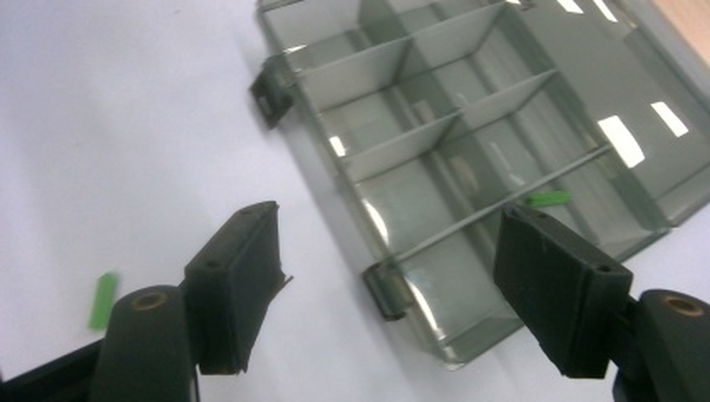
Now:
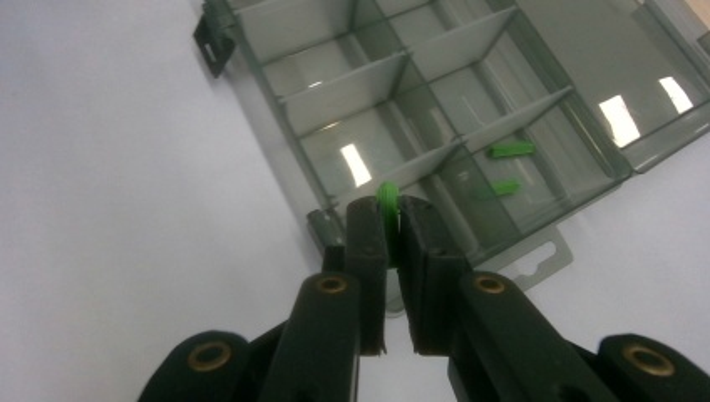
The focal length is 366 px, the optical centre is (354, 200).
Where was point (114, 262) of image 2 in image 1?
hidden
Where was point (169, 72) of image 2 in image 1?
[225, 123]
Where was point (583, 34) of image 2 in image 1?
[609, 87]
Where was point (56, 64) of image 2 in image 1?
[119, 115]
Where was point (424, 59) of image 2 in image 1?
[470, 117]
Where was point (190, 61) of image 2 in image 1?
[243, 112]
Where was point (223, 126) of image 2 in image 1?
[276, 175]
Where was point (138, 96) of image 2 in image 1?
[195, 146]
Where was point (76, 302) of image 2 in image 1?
hidden
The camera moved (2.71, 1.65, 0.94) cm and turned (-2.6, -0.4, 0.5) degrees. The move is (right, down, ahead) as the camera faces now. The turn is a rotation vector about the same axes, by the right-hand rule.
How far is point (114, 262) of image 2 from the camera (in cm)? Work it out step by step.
Match in image 1: hidden, so can't triangulate
Depth by eye ≈ 16.8 cm
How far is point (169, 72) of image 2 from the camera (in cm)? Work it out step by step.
Match in image 1: (225, 123)
Lens distortion: small
With the camera's turn undone = (225, 123) rotated by (2.6, 0.4, -0.5) degrees = (226, 107)
Disparity in x = 226 - 169 = 57 px
Pixels from centre = 226 - 354 = -128 px
Depth = (focal length · move right - pixels from centre · move ahead) / disparity = (366 · 2.71 - (-128) · 0.94) / 57 = (991.86 - (-120.32)) / 57 = 1112.18 / 57 = 19.5 cm
